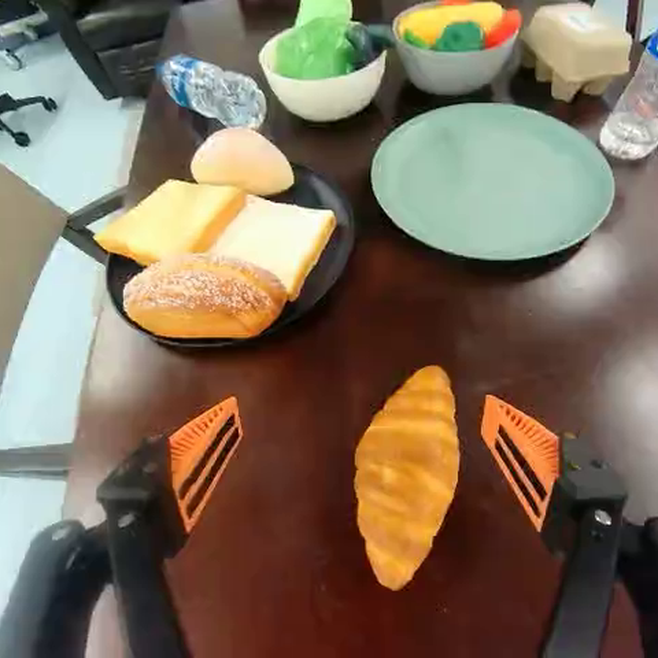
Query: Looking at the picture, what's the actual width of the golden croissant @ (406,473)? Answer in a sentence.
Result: A gripper closing on the golden croissant @ (406,473) needs an opening of about 6.7 centimeters.
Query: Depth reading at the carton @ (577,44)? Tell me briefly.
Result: The carton @ (577,44) is at a depth of 39.3 centimeters.
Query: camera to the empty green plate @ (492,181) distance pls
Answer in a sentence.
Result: The range from the camera to the empty green plate @ (492,181) is 36.8 centimeters.
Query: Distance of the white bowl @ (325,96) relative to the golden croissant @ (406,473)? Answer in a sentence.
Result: A straight line from the golden croissant @ (406,473) to the white bowl @ (325,96) would be 43.8 centimeters long.
